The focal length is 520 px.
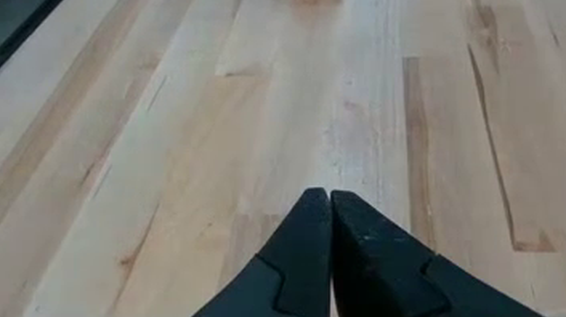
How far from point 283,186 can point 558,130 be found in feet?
0.499

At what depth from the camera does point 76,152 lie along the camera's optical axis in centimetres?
33.0

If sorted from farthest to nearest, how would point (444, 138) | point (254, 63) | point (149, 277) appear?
point (254, 63)
point (444, 138)
point (149, 277)

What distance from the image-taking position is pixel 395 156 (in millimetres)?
284

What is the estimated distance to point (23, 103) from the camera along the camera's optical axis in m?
0.381

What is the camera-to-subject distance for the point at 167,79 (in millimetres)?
375

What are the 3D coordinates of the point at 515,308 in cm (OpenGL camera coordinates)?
(2.8, -1.8, -6.3)

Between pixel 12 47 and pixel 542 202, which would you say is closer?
pixel 542 202

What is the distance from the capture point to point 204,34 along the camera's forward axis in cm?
41.3

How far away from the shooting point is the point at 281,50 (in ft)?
1.240

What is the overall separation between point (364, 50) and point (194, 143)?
0.447ft

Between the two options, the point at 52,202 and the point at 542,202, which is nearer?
the point at 542,202

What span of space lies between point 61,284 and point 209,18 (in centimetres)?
25.2

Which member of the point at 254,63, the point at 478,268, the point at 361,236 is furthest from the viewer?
the point at 254,63

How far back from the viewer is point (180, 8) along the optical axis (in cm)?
45.3

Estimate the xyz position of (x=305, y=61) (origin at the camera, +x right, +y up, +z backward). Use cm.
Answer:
(1.6, 6.8, -36.3)

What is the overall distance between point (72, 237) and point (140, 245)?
1.58 inches

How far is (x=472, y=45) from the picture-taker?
346 mm

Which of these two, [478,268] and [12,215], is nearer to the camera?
[478,268]

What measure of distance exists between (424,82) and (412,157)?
6.8 cm

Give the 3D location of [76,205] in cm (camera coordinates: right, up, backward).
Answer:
(-11.6, -2.6, -29.5)

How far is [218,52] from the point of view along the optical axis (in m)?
0.390

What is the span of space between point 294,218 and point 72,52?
38.9cm
